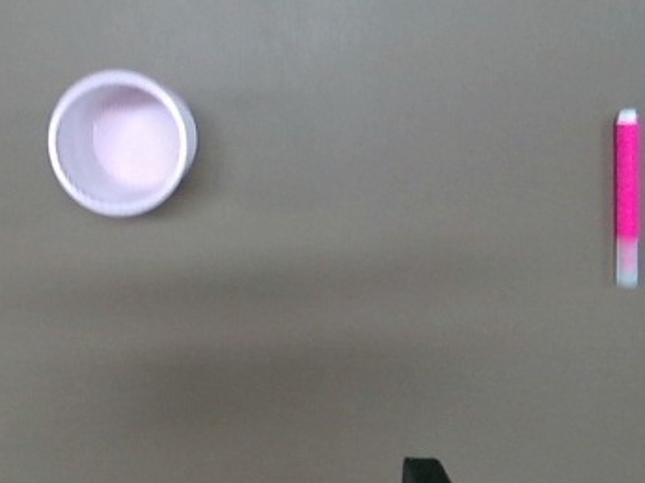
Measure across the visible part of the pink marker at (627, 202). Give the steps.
Real size ≈ 13.7 cm
Endpoints: (627, 109), (627, 288)
Size in pixels = 288 − 109 = 179 px
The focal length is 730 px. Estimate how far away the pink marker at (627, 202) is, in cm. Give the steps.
Depth = focal length × real size ÷ size in pixels = 730 × 13.7 ÷ 179 = 55.9 cm
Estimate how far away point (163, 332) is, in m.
0.572
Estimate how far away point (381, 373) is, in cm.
57.0
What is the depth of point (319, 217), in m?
0.554
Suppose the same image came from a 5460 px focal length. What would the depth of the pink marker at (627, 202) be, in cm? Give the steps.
Depth = focal length × real size ÷ size in pixels = 5460 × 13.7 ÷ 179 = 417.9 cm
